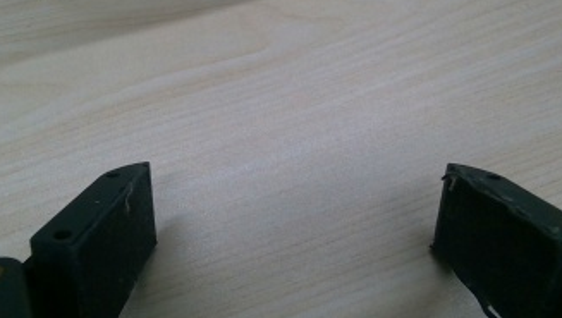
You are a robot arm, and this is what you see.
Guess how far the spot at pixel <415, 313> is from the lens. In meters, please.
0.094 m.
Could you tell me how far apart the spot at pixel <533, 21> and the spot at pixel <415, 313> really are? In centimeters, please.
12.6 cm.
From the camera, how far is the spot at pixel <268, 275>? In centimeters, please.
9.7 cm.
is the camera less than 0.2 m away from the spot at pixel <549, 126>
Yes.
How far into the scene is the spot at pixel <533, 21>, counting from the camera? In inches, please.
5.9 in.
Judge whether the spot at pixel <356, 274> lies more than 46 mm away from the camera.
Yes.
